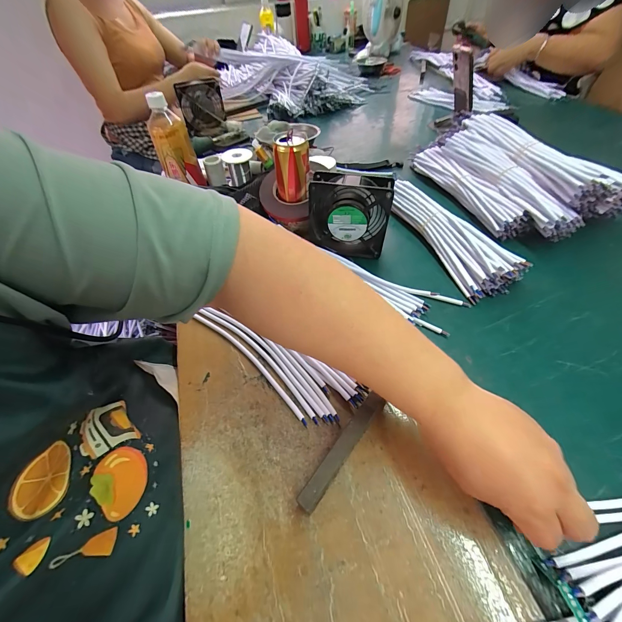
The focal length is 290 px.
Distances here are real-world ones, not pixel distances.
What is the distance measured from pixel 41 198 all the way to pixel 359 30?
6.536 ft

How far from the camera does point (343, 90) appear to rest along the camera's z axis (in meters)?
0.957

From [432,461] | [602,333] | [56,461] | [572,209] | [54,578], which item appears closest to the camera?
[54,578]

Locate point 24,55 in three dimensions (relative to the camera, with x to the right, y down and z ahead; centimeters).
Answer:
(-91.3, -81.5, 92.4)

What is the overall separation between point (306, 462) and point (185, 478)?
4.78 inches

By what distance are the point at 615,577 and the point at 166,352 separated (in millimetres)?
509

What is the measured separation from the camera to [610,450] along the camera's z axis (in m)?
0.289

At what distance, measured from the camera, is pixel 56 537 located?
177 mm

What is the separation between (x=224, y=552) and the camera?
0.826 feet

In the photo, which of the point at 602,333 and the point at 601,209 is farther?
the point at 601,209

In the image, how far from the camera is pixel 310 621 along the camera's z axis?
222mm

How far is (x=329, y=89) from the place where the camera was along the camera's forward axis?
92.1 cm

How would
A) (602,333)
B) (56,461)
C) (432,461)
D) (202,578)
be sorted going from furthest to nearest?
(602,333) → (432,461) → (202,578) → (56,461)

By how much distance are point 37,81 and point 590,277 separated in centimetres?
161.5

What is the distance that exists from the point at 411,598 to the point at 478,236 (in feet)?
1.469

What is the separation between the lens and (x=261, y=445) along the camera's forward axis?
1.003ft

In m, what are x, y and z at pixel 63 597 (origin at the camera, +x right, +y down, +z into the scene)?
(-0.147, 0.170, 0.172)

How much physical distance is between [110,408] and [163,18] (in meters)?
2.055

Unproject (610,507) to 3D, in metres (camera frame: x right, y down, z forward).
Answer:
(0.264, 0.174, 0.256)

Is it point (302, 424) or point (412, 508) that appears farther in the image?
point (302, 424)

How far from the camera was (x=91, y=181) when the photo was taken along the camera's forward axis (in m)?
0.176

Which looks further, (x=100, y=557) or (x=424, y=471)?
(x=424, y=471)

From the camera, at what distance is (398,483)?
0.276 metres
